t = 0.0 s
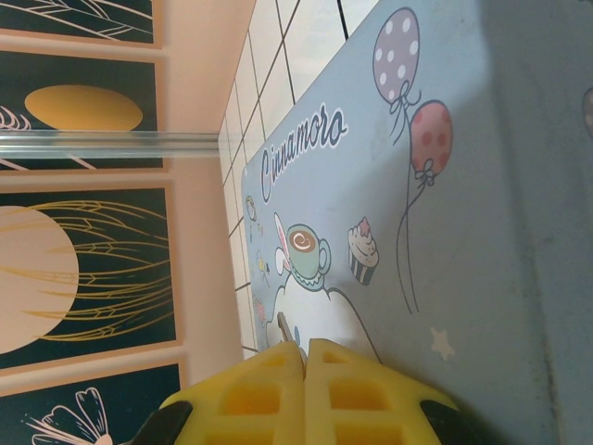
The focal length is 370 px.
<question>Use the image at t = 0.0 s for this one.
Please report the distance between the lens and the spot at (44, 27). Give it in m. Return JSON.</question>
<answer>{"estimate_m": 0.457}</answer>
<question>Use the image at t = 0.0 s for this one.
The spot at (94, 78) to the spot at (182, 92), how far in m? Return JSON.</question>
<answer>{"estimate_m": 0.133}</answer>
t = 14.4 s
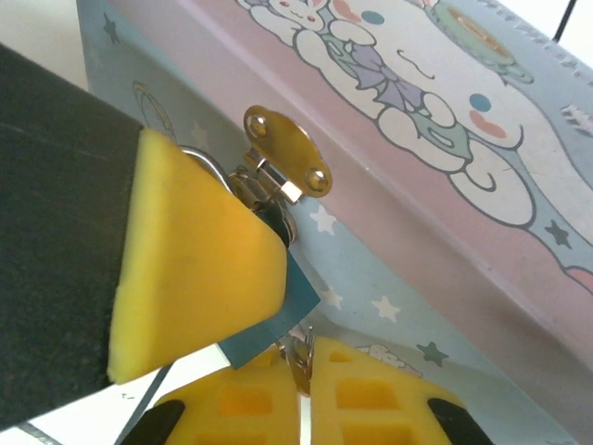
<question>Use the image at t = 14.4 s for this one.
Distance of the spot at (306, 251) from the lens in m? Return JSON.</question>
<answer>{"estimate_m": 0.090}</answer>
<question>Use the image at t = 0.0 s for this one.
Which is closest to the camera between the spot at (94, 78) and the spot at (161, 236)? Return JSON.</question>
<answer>{"estimate": "spot at (94, 78)"}</answer>
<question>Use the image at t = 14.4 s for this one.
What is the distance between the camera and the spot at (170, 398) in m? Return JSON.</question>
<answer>{"estimate_m": 0.065}</answer>
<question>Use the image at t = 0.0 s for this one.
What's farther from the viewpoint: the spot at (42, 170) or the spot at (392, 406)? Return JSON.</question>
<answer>{"estimate": "spot at (42, 170)"}</answer>
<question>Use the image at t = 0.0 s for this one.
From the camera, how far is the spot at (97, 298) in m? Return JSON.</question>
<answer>{"estimate_m": 0.670}</answer>
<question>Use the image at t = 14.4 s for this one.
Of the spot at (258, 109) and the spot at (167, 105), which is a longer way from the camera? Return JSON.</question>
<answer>{"estimate": "spot at (167, 105)"}</answer>
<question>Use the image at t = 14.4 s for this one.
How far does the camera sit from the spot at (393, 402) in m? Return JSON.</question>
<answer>{"estimate_m": 0.066}</answer>
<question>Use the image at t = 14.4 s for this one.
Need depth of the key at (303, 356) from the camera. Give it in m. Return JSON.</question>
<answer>{"estimate_m": 0.082}</answer>
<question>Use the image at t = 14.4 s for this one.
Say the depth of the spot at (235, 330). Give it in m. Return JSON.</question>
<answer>{"estimate_m": 0.063}</answer>
